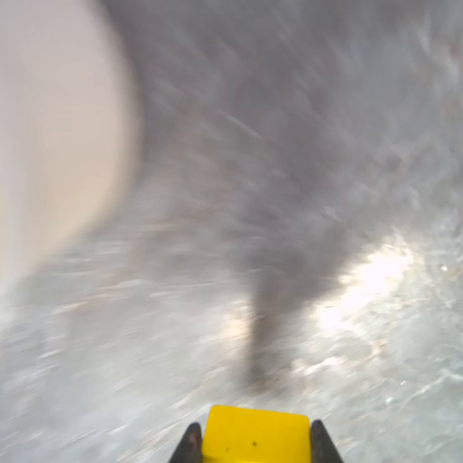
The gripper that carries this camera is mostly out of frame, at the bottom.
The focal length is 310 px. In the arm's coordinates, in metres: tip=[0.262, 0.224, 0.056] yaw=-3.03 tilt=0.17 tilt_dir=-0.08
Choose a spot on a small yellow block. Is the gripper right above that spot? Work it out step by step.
Small yellow block: at (256, 443)
Spot straight below the gripper: (251, 444)
Gap right in the image ≈ 0.002 m
Gap up in the image ≈ 0.011 m
Image right, in the arm's axes = (cos(yaw), sin(yaw)) = (cos(-3.03), sin(-3.03)) = (-0.994, -0.111)
Image up, in the arm's axes = (-sin(yaw), cos(yaw)) = (0.111, -0.994)
Move = gap right * image right + gap up * image up = 0.002 * (-0.994, -0.111) + 0.011 * (0.111, -0.994) = (-0.001, -0.011) m
Goal = tip + move = (0.262, 0.224) + (-0.001, -0.011) = (0.261, 0.213) m
Length of the move = sqrt((-0.001)^2 + (-0.011)^2) = 0.011 m
Lined up (within 0.02 m)? 0.011 < 0.02, so yes
